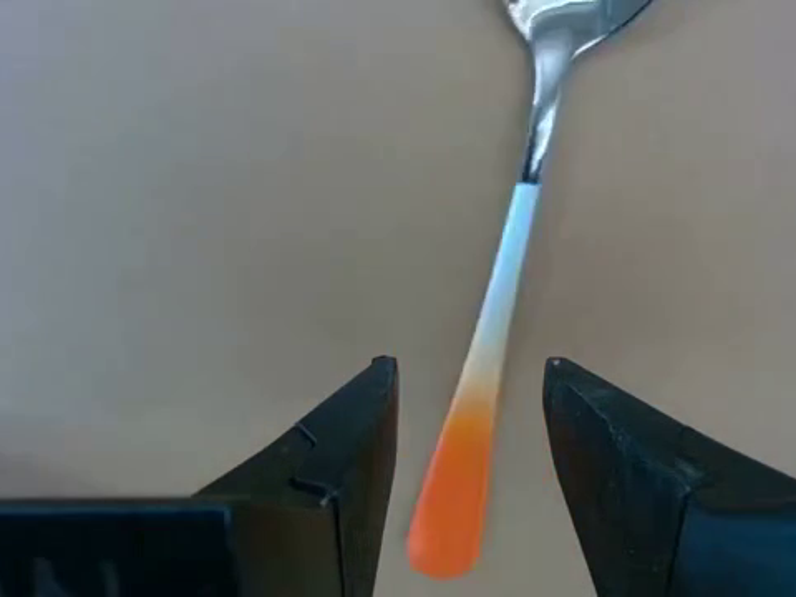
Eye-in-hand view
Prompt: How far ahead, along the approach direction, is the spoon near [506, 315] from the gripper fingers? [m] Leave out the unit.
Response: 0.026

